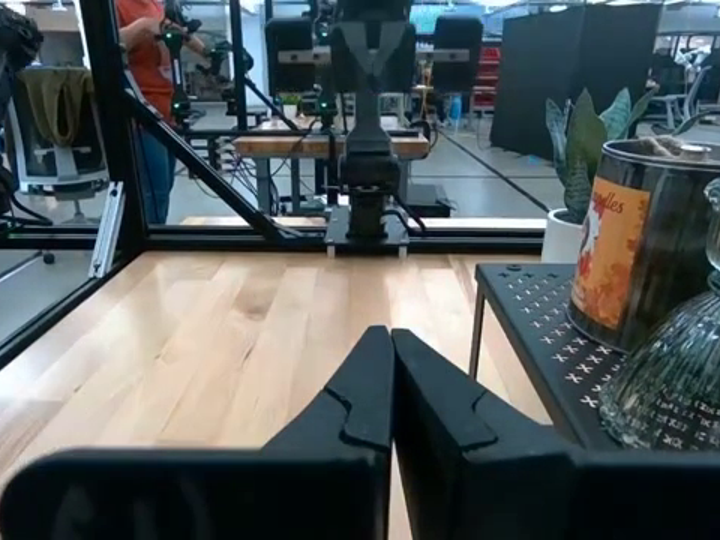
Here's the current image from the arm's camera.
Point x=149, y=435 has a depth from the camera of 36.9 centimeters.
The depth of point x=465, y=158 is 547.1 centimeters.
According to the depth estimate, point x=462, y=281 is 65.2 centimeters from the camera.
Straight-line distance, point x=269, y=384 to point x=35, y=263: 323.6 centimeters.
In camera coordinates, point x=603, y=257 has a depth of 23.2 centimeters.
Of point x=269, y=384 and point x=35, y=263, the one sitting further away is point x=35, y=263.
